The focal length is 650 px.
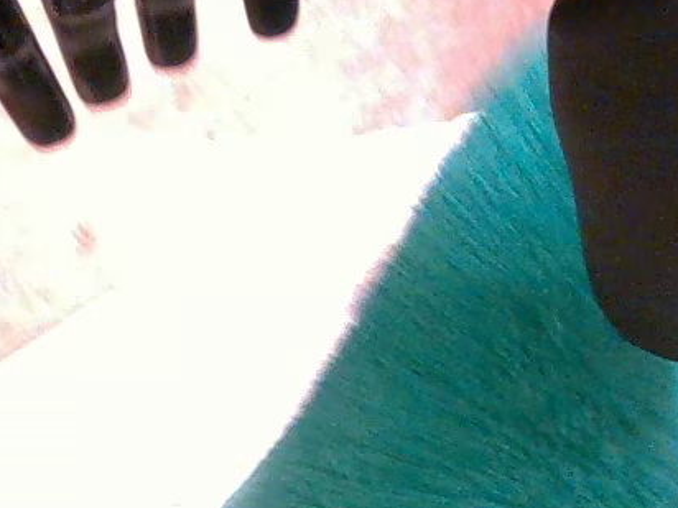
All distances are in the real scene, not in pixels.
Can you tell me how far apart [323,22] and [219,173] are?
28.0cm

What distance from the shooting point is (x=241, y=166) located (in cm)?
80.0

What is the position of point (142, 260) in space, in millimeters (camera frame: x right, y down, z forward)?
(-218, 7, 700)

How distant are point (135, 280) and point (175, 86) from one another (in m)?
0.23

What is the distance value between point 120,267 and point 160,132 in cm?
15.8

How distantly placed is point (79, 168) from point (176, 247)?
0.463ft

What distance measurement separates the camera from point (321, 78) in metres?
0.90

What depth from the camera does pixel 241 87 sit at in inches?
31.39

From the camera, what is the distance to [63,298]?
2.082 feet

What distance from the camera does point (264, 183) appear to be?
0.82 meters

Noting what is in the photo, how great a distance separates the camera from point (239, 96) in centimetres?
79.6

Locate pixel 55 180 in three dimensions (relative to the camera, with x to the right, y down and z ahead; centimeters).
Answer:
(-28.4, -7.4, 62.8)

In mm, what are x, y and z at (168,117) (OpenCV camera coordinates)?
(-193, -155, 723)

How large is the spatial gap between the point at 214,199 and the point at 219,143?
68 mm

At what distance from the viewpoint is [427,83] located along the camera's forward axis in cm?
107.6

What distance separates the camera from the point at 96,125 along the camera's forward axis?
25.99 inches

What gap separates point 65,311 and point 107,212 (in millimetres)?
113

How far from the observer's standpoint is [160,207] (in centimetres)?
71.8
